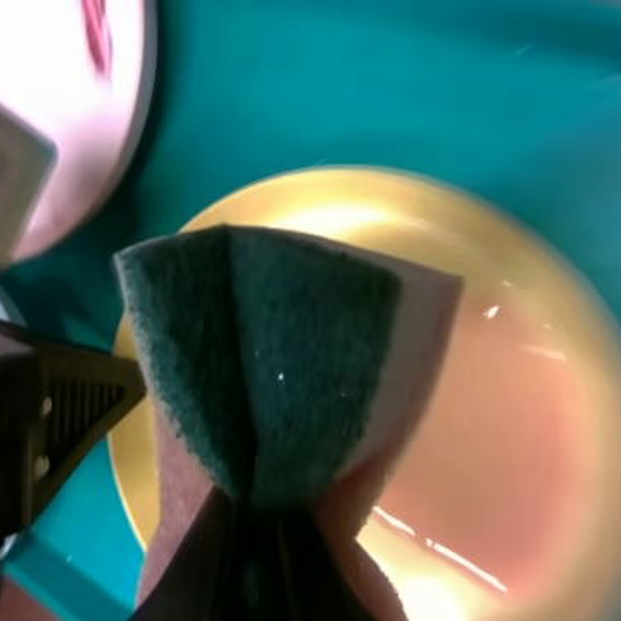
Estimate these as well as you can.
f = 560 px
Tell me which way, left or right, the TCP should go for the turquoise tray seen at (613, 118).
right
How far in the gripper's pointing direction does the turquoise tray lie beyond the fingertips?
10.3 cm
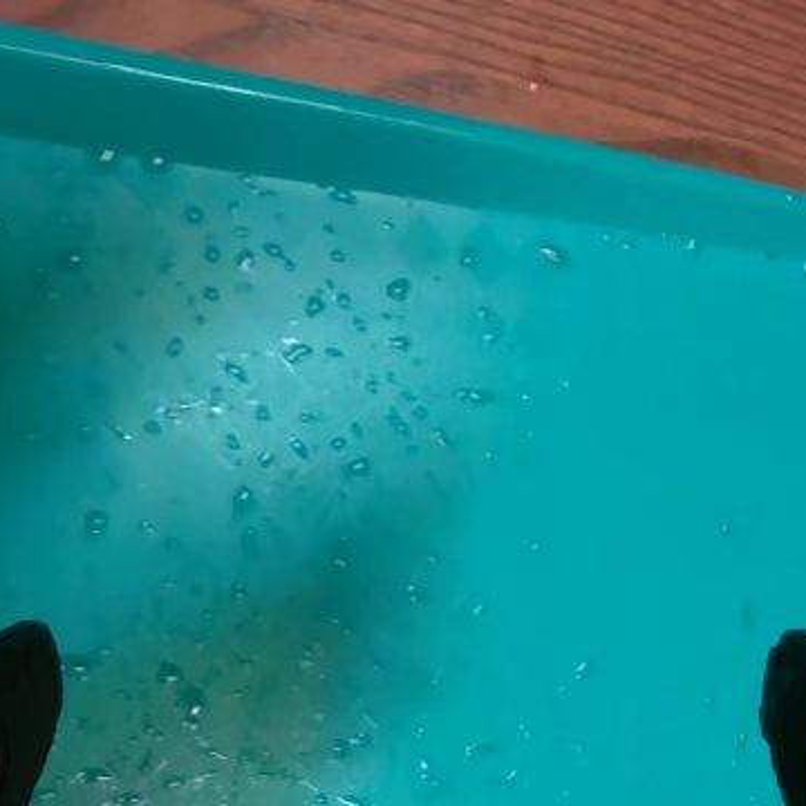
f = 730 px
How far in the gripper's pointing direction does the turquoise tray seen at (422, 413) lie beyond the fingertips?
9.1 cm
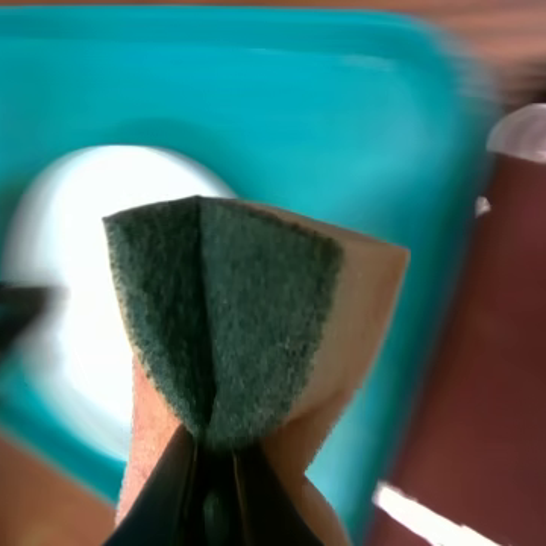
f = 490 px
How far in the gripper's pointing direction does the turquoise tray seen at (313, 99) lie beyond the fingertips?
17.2 cm
